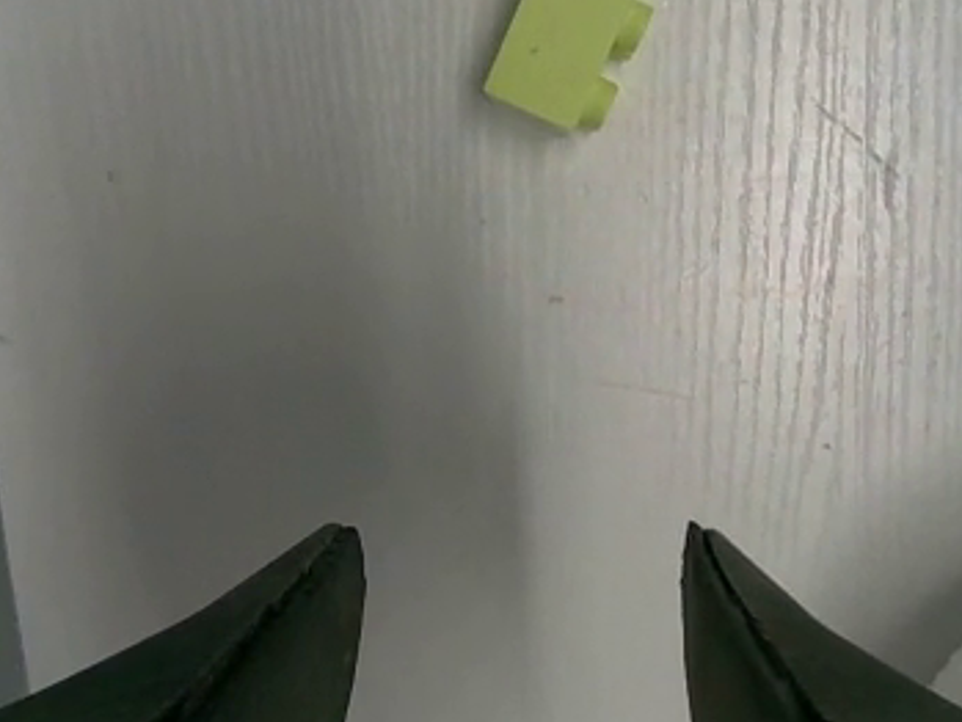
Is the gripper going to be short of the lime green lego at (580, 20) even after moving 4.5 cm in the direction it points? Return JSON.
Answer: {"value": true}
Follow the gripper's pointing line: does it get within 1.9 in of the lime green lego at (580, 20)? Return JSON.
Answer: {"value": true}
